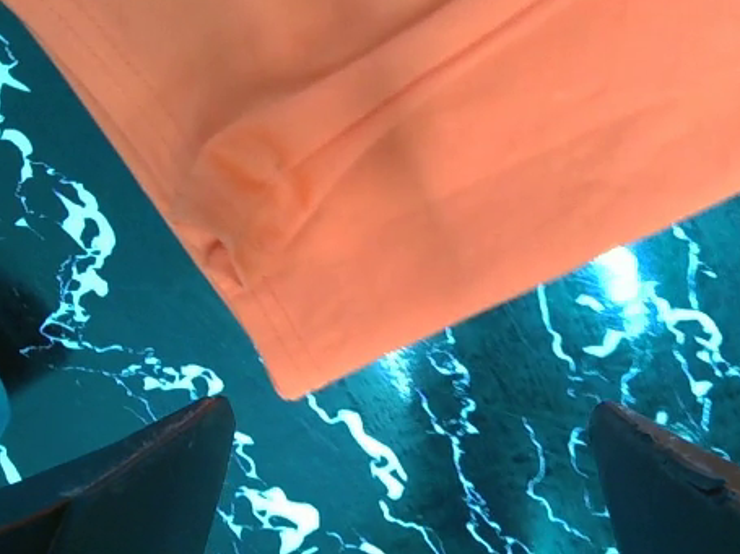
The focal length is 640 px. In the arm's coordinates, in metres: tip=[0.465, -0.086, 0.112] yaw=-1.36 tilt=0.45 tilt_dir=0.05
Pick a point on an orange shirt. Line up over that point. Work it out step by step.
Orange shirt: at (386, 132)
Going straight down, the gripper lands at: (393, 276)
Gap right in the picture ≈ -0.003 m
Gap up in the picture ≈ 0.052 m
Picture right, in the arm's axes = (cos(yaw), sin(yaw)) = (cos(-1.36), sin(-1.36)) = (0.209, -0.978)
Picture up, in the arm's axes = (-sin(yaw), cos(yaw)) = (0.978, 0.209)
Move = gap right · picture right + gap up · picture up = -0.003 · (0.209, -0.978) + 0.052 · (0.978, 0.209) = (0.050, 0.014) m
New position = tip + move = (0.465, -0.086) + (0.050, 0.014) = (0.515, -0.072) m
Distance to move = √(0.050² + 0.014²) = 0.052 m
Lined up before moving (within 0.02 m)? 0.052 ≥ 0.02, so no
